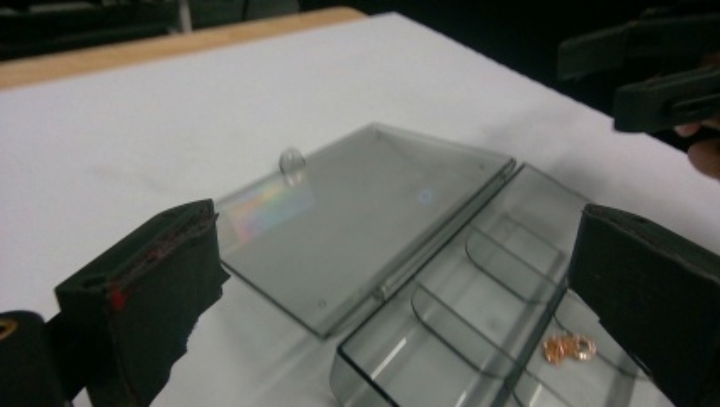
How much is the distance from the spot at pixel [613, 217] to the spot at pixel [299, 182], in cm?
About 20.8cm apart.
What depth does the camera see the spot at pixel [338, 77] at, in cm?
The camera is 38.2cm from the spot at pixel [338, 77].
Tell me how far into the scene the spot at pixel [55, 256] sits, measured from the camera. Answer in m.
I'd say 0.190m.
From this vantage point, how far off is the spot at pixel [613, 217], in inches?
About 3.1in.
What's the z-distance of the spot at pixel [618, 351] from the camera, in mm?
Its depth is about 203mm.
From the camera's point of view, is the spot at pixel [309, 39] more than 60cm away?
no
